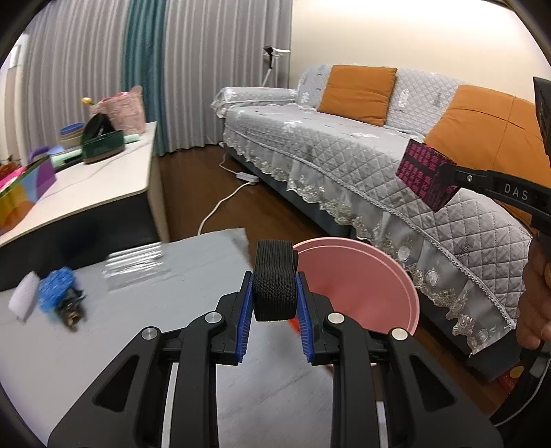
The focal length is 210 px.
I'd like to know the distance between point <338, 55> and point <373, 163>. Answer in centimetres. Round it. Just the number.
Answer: 143
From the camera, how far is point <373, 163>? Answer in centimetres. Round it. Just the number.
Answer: 51
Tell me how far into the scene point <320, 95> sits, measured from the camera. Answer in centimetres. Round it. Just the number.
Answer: 139
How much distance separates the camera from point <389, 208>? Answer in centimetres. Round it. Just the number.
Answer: 49
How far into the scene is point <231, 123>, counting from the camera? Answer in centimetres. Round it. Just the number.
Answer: 134
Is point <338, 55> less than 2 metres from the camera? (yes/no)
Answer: yes
